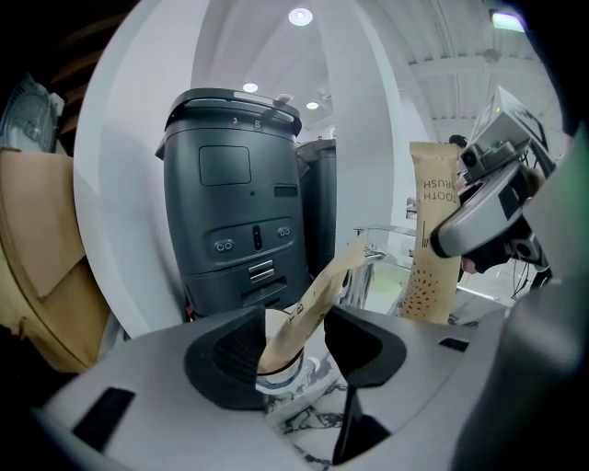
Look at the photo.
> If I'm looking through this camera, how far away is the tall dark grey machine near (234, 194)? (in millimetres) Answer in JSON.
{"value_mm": 409}
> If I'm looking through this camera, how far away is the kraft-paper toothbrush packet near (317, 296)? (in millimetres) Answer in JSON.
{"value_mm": 77}
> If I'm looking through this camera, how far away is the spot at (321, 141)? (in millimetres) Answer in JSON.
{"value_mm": 741}
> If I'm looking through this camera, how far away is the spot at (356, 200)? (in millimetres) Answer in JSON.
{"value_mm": 508}
